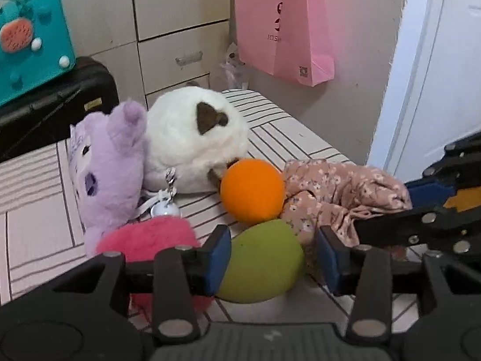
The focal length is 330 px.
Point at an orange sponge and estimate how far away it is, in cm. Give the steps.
Position in the image: (251, 185)
Edge pixels: (220, 191), (284, 191)
Apparent size = 284 − 220 = 64 px
Real size ≈ 3.7 cm
Depth = focal length × real size ÷ apparent size = 330 × 3.7 ÷ 64 = 19.1 cm
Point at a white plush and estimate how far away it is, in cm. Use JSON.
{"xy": [175, 141], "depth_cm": 19.3}
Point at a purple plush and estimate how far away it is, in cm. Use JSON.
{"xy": [107, 156], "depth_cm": 17.3}
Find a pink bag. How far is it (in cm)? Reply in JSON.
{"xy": [281, 12], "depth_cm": 77.5}
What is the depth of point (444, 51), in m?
0.73
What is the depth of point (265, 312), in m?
0.17
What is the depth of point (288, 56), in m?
0.80
